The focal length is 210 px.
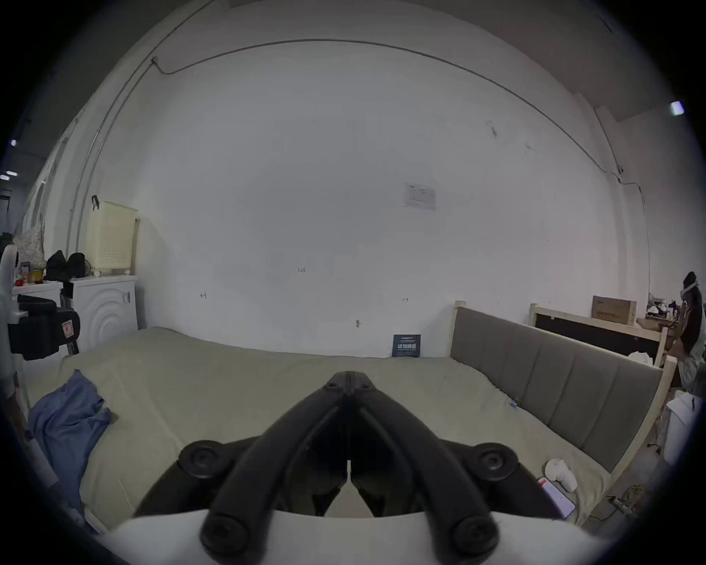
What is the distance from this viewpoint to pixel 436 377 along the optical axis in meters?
0.852

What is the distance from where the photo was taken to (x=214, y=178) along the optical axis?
1.063 metres

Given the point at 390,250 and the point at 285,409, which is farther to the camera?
the point at 390,250

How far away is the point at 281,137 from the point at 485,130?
157.5cm

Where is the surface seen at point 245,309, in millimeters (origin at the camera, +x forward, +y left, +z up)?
(1114, 625, -152)

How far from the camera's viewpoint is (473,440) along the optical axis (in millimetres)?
418

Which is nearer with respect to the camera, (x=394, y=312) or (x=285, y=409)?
(x=285, y=409)

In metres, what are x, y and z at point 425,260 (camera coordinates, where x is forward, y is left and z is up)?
(1.194, -0.430, 0.131)

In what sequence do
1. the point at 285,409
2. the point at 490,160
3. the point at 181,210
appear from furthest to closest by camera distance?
1. the point at 490,160
2. the point at 181,210
3. the point at 285,409

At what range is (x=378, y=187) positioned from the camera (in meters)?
1.149

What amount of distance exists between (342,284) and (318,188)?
1.887ft

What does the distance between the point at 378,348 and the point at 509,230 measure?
1.273 m

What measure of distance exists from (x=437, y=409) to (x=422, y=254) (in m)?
0.854

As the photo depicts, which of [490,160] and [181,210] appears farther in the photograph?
[490,160]

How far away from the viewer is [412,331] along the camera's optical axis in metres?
1.204

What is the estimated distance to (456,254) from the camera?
1.209 m

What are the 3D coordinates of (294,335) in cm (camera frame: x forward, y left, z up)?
(114.3, 33.3, -30.0)

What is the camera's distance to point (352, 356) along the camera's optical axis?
1.130 m

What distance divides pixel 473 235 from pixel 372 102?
3.834ft

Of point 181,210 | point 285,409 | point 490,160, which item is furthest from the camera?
point 490,160

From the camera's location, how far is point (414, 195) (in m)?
1.168

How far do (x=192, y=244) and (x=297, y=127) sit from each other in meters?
1.020

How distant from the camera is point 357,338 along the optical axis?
1178 mm
